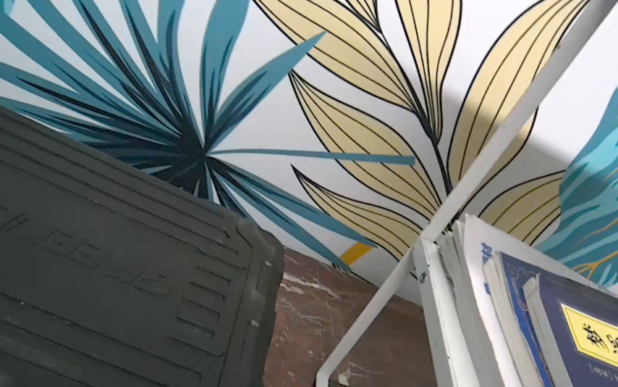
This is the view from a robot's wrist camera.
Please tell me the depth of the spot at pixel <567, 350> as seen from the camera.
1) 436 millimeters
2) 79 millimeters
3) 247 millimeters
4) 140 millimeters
3

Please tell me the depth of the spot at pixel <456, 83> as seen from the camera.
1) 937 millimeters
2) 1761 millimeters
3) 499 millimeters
3

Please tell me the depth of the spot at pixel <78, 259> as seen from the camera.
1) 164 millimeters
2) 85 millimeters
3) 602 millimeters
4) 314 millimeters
4

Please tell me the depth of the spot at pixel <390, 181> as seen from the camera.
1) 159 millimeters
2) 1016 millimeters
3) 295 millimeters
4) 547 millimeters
4

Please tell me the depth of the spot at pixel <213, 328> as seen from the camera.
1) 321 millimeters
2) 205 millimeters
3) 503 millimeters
1

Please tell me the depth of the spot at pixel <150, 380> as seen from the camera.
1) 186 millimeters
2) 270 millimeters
2

